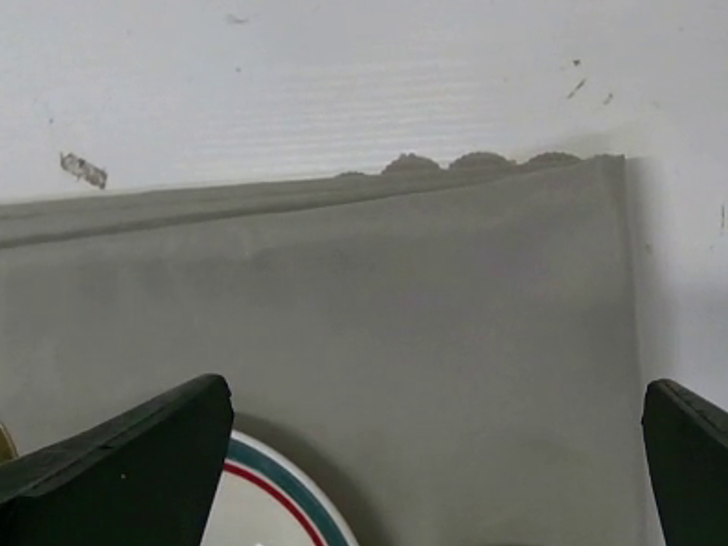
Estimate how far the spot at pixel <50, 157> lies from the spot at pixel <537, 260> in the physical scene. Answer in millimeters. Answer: 269 millimeters.
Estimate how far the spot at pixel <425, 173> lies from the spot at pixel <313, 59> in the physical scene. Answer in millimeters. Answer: 80 millimeters.
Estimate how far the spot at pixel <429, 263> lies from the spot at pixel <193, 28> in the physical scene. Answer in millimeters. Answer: 173 millimeters.
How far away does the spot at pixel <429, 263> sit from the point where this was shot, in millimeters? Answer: 318 millimeters.
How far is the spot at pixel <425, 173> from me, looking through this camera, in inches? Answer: 13.1 inches.
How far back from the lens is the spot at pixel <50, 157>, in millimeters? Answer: 410 millimeters.
